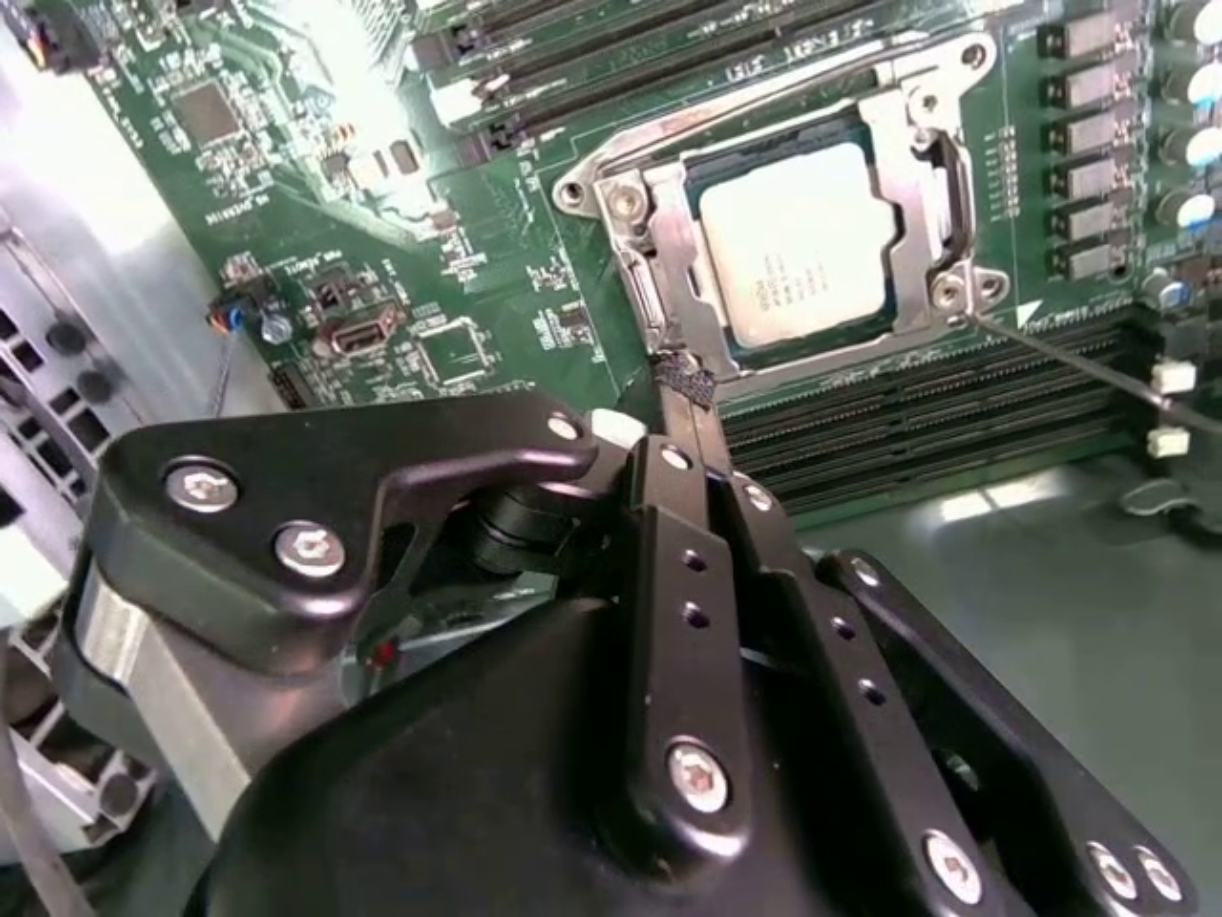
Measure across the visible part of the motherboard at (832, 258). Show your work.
Actual size ≈ 25.4 cm
Edges: (201, 258), (1209, 258)
Apparent size = 1209 - 201 = 1008 px
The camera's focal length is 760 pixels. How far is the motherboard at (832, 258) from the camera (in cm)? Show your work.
Distance = focal length * actual size / apparent size = 760 * 25.4 / 1008 = 19.2 cm
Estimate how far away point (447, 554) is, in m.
0.11
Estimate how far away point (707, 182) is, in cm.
17.5
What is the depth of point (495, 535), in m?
0.11
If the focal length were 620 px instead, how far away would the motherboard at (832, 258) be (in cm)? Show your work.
Distance = focal length * actual size / apparent size = 620 * 25.4 / 1008 = 15.6 cm
